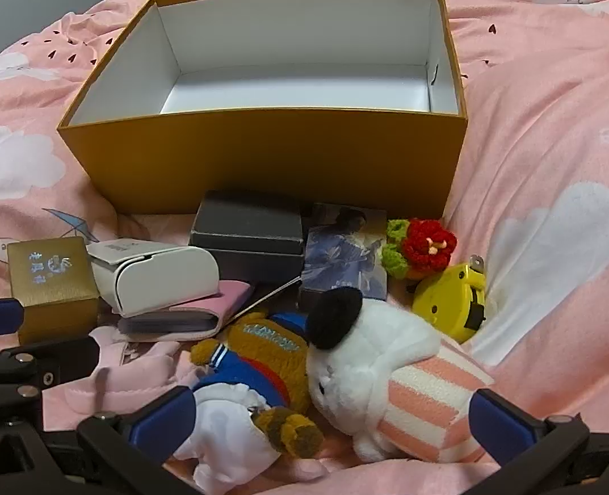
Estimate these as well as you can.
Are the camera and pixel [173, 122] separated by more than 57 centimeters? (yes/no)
no
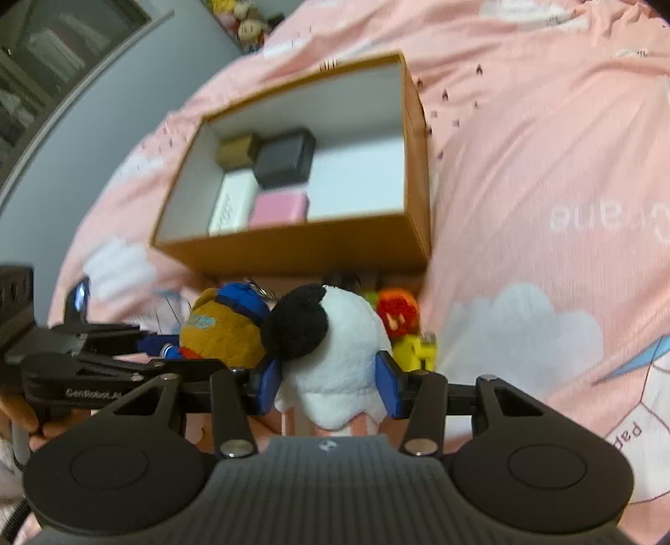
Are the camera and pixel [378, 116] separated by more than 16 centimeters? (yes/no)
yes
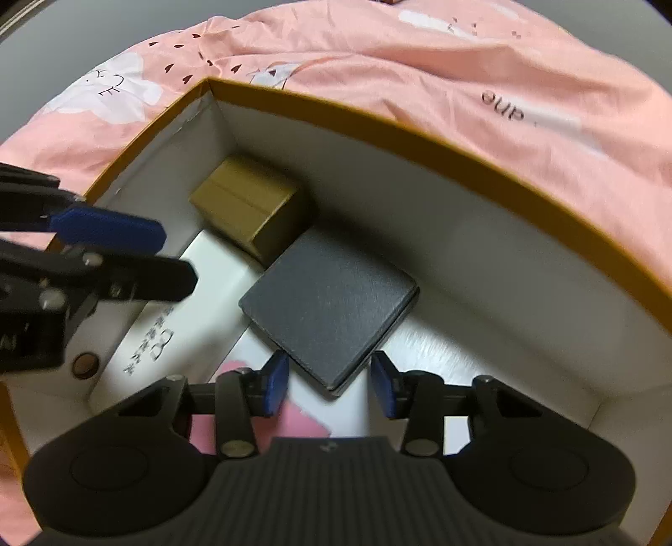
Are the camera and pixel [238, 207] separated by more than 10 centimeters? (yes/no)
yes
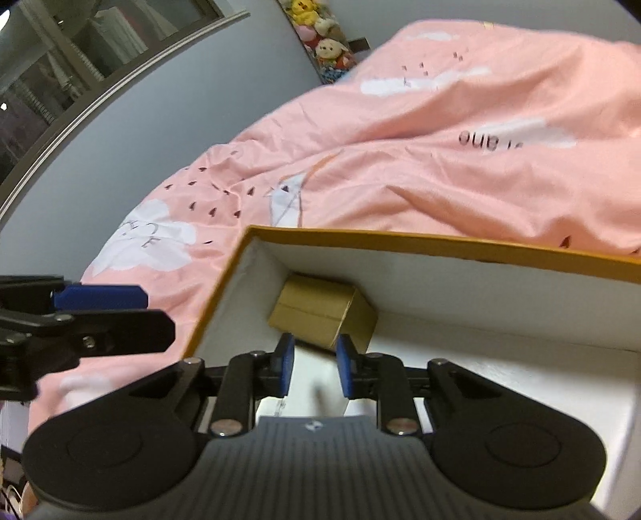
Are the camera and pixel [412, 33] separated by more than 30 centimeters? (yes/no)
yes
